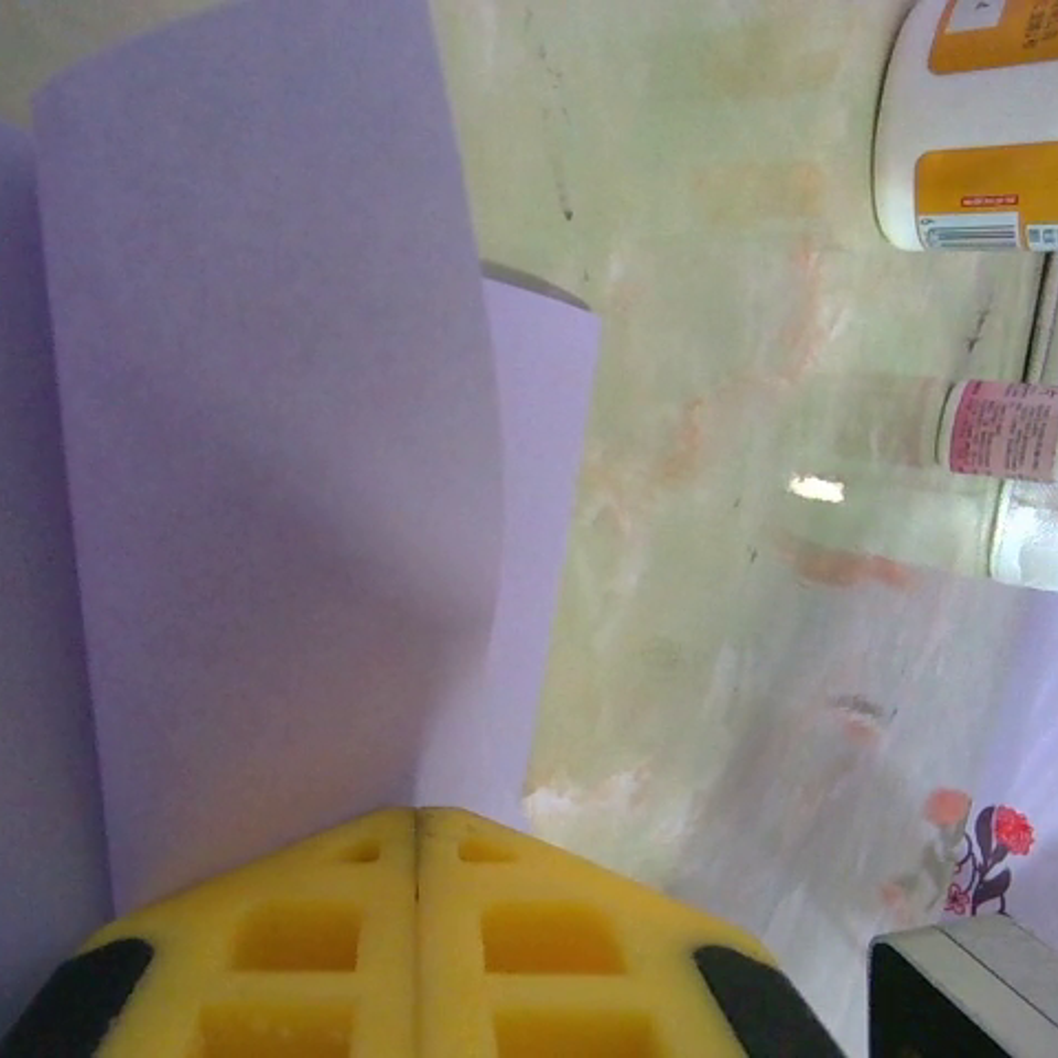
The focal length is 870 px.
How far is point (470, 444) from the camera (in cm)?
8.0
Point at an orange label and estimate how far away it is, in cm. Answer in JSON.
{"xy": [1037, 197], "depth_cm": 15.7}
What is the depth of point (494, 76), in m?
0.085
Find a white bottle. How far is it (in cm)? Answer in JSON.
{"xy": [992, 148], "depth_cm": 15.6}
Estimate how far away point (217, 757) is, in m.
0.070
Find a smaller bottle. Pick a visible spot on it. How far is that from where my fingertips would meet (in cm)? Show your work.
Where the fingertips would meet: at (417, 799), depth ~ 9.5 cm
Smaller bottle: at (1021, 430), depth ~ 24.8 cm
Forward = object depth - fingertip depth = 24.8 - 9.5 = 15.3 cm
Right of the fingertips ~ 17.7 cm
Down from the fingertips ~ -5.8 cm
Straight-line distance = sqrt(forward**2 + right**2 + down**2) = sqrt(15.3**2 + 17.7**2 + (-5.8)**2) = 24.1 cm
